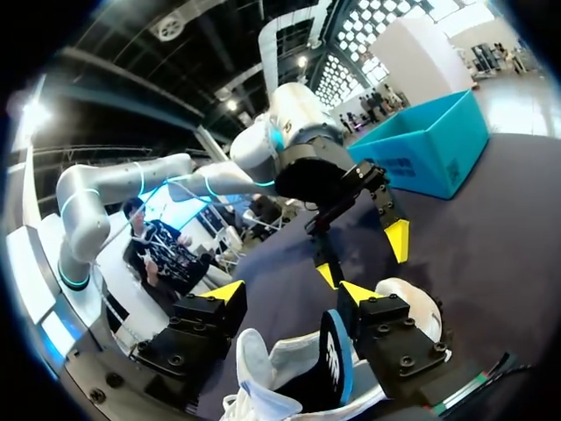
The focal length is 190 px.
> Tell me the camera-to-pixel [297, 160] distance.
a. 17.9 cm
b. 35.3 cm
a
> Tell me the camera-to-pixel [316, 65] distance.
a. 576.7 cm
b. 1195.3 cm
a
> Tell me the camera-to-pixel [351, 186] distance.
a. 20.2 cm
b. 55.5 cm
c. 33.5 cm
a
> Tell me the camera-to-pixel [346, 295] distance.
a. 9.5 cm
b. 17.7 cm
a
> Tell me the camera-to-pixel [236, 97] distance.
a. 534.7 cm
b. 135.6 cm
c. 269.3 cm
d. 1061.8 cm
a
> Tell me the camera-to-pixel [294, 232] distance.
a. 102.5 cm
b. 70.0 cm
b
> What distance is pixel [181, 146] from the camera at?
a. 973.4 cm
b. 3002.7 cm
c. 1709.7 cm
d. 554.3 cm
d
